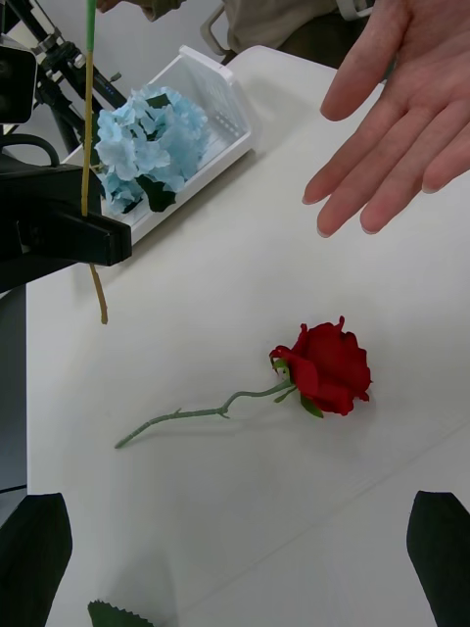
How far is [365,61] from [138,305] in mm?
457

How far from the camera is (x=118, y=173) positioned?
56.9 cm

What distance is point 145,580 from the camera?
36.3 centimetres

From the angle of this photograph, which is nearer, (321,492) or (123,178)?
(321,492)

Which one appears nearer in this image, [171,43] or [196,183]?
[196,183]

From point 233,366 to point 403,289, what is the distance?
19.6 cm

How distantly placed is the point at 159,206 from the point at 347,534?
1.644ft

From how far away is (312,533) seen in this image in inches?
12.16

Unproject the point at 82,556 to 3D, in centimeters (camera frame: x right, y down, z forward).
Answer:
(-16.0, 26.3, 41.3)

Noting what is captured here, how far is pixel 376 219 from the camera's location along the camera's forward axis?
0.211 m

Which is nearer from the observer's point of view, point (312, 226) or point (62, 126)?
point (312, 226)

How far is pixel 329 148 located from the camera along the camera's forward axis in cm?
54.3

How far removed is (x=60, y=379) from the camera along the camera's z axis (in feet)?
1.970

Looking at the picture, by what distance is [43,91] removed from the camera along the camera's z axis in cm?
90.6

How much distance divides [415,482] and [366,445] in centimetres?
4.5

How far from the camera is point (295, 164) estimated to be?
1.853 ft

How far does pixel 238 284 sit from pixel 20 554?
1.408ft

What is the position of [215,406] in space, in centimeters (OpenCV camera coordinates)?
(-1.5, 10.0, 42.1)

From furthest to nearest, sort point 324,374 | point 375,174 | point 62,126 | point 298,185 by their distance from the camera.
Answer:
1. point 62,126
2. point 298,185
3. point 324,374
4. point 375,174

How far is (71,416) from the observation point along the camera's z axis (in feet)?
1.770

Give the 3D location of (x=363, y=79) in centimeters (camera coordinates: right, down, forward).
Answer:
(7.3, -12.8, 20.7)

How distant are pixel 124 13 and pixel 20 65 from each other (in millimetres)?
2023

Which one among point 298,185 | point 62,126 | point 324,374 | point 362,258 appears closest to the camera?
point 324,374
